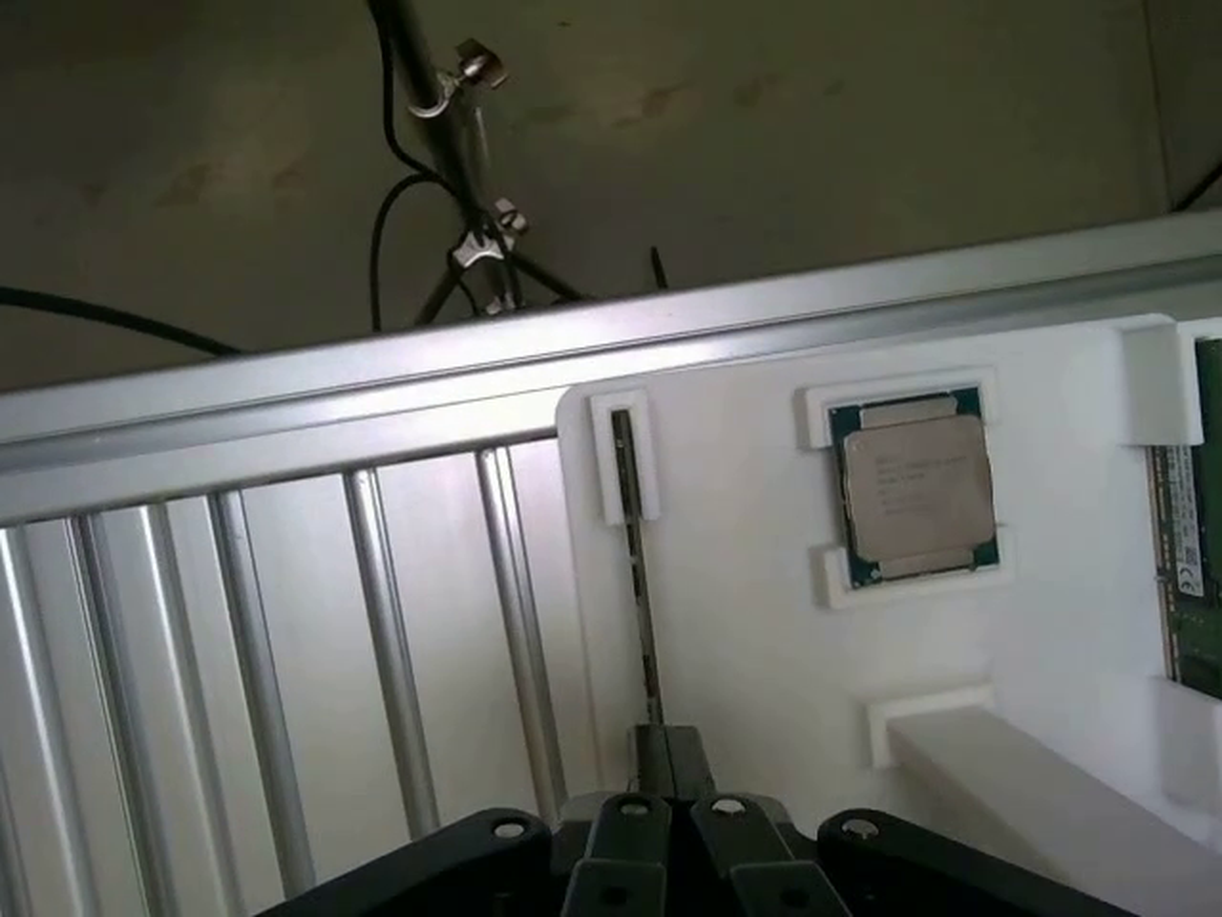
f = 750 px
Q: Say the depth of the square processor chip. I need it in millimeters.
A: 211 millimetres
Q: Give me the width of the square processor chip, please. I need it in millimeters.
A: 43 millimetres
